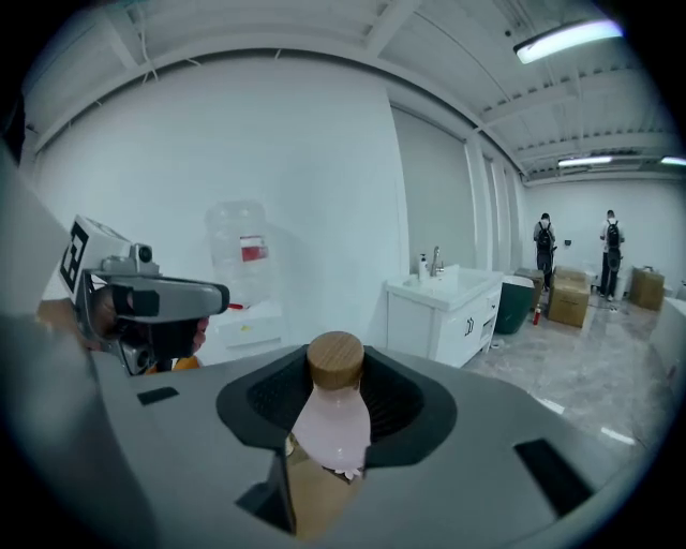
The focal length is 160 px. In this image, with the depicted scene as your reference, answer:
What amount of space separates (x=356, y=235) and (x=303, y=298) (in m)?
0.54

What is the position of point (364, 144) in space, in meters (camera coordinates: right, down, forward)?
(0.170, -0.926, 1.009)

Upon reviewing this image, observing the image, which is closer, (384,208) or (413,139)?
(384,208)

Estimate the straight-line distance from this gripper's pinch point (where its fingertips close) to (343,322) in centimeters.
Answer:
105.2

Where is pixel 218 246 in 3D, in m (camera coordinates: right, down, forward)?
(-0.513, -0.098, 0.571)

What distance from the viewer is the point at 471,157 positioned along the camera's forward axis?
170.4cm

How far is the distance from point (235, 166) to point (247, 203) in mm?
403

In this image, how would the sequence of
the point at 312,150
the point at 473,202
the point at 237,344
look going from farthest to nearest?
the point at 473,202 → the point at 312,150 → the point at 237,344

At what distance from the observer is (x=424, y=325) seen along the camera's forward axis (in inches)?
34.68

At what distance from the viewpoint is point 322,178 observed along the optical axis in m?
0.94

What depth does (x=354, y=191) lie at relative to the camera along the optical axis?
3.366 ft

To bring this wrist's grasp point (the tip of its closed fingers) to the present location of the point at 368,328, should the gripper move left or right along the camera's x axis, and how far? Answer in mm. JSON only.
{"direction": "right", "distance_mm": 209}

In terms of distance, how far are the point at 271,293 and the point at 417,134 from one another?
2065 mm

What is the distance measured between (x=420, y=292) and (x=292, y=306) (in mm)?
809

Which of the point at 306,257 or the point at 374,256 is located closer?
the point at 306,257

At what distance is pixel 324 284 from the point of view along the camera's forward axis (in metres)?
1.03

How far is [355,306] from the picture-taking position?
3.694ft

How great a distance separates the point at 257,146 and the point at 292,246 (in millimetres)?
666

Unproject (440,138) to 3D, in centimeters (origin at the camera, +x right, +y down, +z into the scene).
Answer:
(122.5, -163.6, 149.9)

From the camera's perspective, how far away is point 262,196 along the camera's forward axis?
2.741 feet

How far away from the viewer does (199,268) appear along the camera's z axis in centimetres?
75.3

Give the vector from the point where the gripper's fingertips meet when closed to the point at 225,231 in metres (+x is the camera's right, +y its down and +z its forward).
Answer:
(-0.472, -0.212, 0.466)

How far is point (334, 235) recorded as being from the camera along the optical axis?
3.333 ft

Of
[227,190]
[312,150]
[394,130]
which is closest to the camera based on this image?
[227,190]

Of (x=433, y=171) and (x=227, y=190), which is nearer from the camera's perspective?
(x=227, y=190)

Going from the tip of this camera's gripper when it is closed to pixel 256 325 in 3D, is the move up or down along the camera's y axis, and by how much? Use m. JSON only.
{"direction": "down", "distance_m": 0.181}

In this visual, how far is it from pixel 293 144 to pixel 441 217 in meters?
1.57
